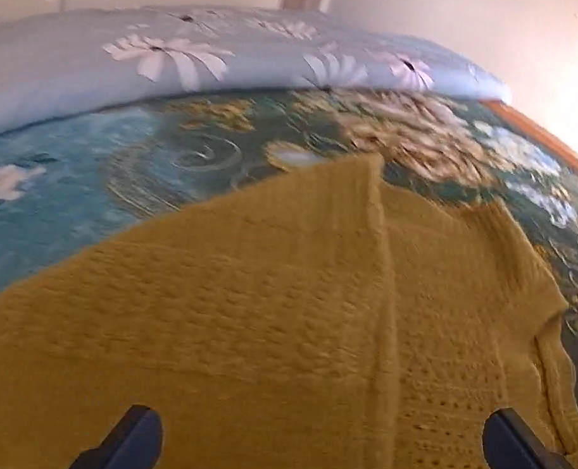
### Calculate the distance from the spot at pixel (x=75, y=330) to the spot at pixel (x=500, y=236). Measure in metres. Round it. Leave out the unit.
0.32

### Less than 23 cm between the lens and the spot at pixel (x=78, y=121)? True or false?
false

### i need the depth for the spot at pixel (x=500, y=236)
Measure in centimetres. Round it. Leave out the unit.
30

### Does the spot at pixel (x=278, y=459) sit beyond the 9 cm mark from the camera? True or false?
true

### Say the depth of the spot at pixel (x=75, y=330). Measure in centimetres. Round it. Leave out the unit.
16

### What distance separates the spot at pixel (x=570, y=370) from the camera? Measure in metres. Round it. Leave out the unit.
0.23

